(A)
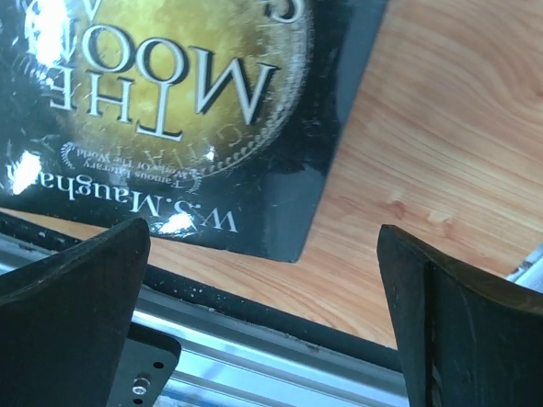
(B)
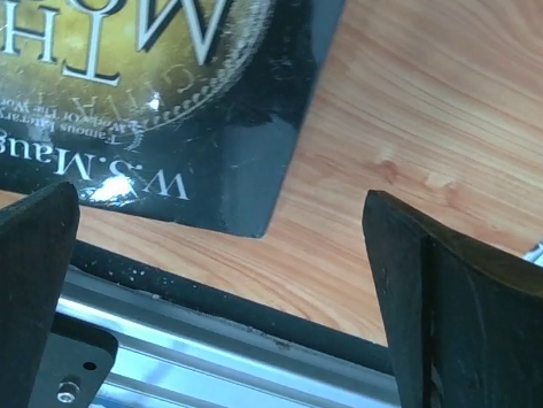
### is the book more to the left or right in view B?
left

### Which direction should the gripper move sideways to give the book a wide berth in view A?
right

